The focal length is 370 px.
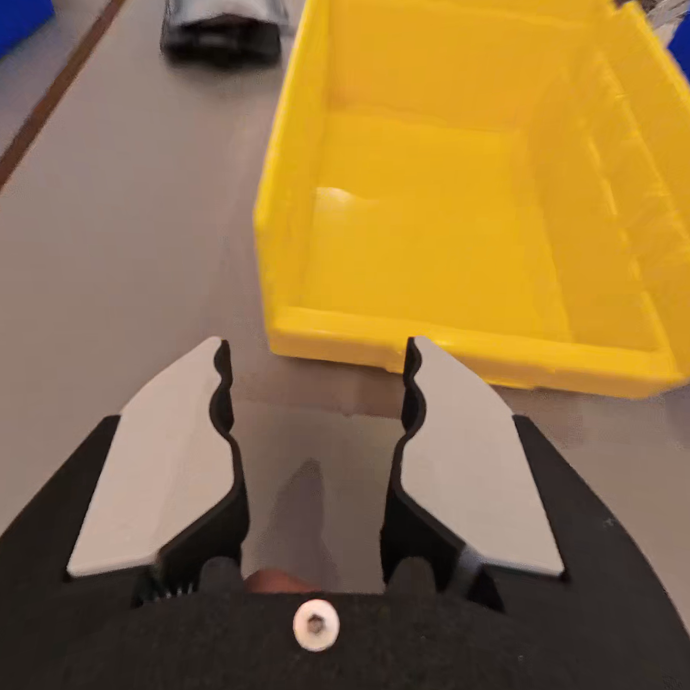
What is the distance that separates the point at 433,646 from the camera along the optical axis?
4.6 cm

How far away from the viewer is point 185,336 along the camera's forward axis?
22.3cm

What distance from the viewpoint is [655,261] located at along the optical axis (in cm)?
21.3

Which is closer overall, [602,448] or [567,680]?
[567,680]

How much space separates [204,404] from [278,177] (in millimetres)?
106

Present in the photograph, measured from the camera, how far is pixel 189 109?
0.333 metres

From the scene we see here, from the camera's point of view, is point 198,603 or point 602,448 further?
point 602,448

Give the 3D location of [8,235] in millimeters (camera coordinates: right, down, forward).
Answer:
(-228, -73, 242)

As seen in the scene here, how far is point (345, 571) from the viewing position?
0.172 meters

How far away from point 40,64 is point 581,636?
542 mm

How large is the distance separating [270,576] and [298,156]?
209 mm

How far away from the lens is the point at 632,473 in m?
0.217

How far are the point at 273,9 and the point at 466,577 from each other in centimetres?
48.7

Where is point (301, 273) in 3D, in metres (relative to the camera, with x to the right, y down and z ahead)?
(-0.029, -0.046, 0.246)

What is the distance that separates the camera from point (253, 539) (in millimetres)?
173

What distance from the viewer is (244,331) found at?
9.05 inches

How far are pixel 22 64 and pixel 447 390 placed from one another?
1.657ft

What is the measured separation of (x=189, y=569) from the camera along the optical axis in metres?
0.062

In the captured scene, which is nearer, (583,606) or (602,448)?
(583,606)

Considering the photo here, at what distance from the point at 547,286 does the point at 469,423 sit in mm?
230

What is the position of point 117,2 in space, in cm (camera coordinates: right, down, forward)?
(-26.5, -39.4, 43.9)
